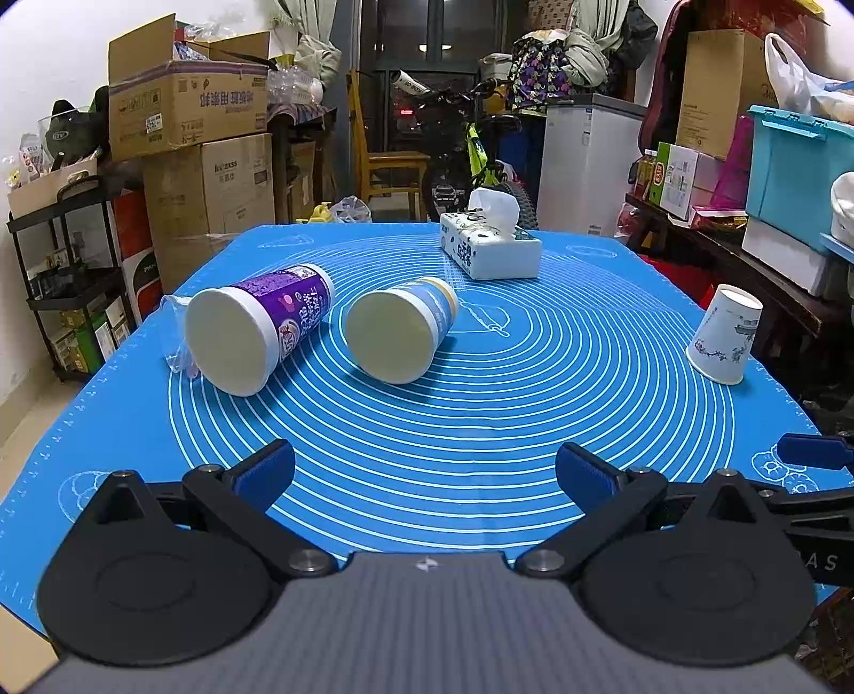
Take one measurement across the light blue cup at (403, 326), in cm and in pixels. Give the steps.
Real size ≈ 6.4 cm
Edge pixels: (393, 287), (418, 379)
Apparent size = √((418 - 393)² + (379 - 287)²) = 95 px
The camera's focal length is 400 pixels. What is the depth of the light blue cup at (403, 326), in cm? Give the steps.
Depth = focal length · real size / apparent size = 400 · 6.4 / 95 = 26.9 cm
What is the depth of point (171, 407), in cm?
24.3
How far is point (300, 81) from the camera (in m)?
1.134
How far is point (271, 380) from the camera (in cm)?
27.9
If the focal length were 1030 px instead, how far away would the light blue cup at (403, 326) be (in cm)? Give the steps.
Depth = focal length · real size / apparent size = 1030 · 6.4 / 95 = 69.4 cm
